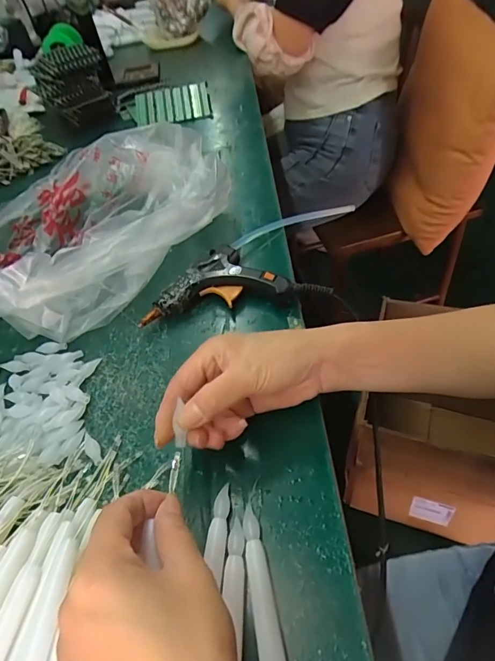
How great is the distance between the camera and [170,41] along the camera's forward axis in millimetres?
994

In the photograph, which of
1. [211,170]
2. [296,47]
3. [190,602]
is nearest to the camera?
[190,602]

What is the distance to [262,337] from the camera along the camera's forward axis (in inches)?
11.61

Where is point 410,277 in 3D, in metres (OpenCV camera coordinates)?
(0.491, -0.159, 1.275)

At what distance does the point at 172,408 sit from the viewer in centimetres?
27.5

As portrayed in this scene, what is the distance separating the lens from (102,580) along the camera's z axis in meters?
0.169

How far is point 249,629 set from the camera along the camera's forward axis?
0.237m

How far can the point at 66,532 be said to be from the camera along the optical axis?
26.6 centimetres

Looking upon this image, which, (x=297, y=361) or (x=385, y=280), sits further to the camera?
(x=385, y=280)

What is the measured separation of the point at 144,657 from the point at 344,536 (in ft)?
0.495

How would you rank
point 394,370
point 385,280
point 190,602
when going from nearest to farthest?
1. point 190,602
2. point 394,370
3. point 385,280

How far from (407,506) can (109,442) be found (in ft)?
2.549

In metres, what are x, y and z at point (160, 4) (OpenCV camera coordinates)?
(-0.189, -0.707, 0.920)

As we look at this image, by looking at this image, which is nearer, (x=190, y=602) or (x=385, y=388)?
(x=190, y=602)

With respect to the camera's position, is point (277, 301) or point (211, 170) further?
point (211, 170)

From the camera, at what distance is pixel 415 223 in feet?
3.173

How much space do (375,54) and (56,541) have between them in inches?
37.99

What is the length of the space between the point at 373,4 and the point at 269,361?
809mm

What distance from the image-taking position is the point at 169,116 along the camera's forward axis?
71.5cm

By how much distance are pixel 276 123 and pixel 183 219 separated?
3.905 ft

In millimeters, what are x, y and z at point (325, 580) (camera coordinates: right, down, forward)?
(46, 149, 253)

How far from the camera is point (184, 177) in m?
0.497

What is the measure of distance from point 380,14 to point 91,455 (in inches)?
35.85
